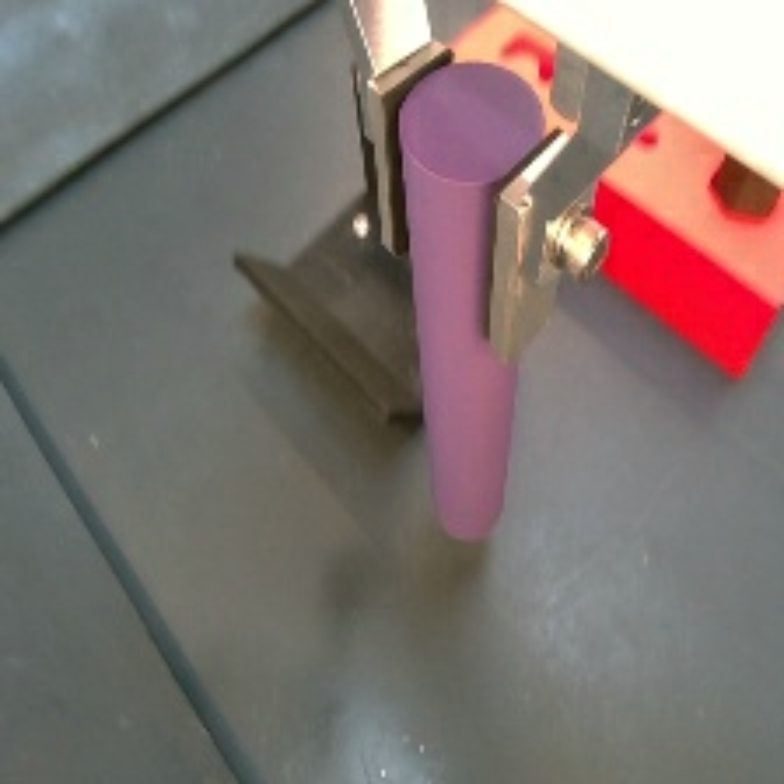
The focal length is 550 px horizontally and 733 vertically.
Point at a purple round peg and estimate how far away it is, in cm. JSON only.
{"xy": [463, 127], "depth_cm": 11.7}
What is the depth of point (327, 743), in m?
0.228
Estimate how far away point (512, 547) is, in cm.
26.2
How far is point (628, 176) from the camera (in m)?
0.298
